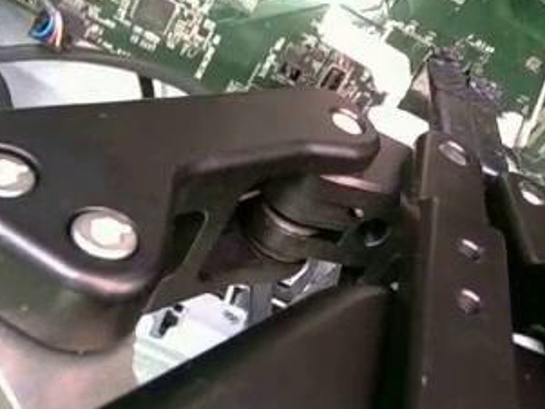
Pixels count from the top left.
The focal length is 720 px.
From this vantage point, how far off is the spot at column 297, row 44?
approximately 229 millimeters
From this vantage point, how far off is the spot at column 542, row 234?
approximately 111 millimeters
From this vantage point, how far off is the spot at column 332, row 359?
approximately 75 millimeters
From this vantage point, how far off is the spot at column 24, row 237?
approximately 70 millimeters
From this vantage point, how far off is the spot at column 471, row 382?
approximately 69 millimeters
